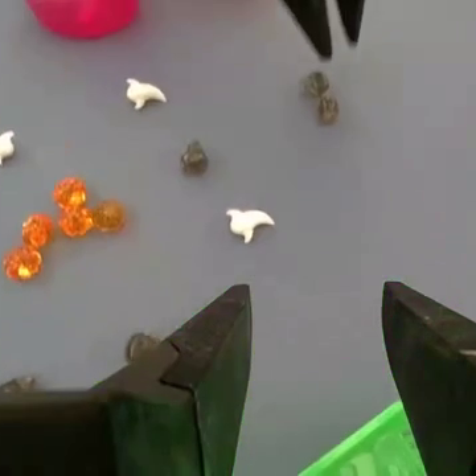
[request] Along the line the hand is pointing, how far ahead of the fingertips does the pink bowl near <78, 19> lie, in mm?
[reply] Still 331 millimeters.
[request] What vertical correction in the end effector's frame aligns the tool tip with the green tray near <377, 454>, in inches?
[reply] It's 5.8 inches down in the gripper's frame.
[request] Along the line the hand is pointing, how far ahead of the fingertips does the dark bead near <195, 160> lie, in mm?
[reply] Still 235 millimeters.
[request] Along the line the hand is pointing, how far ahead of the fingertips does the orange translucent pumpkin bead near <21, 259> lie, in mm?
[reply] Still 169 millimeters.
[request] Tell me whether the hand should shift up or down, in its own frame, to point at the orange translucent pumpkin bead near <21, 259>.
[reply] You'd move down.
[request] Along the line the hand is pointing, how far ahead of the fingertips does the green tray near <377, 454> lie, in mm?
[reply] Still 93 millimeters.
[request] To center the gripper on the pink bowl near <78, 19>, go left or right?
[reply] I'm going with left.
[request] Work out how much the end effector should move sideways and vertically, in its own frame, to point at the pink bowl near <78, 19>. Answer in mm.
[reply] It's 185 millimeters to the left and 105 millimeters up in the gripper's frame.
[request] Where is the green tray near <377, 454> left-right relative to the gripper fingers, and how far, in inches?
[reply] Looks like 1.9 inches to the right.
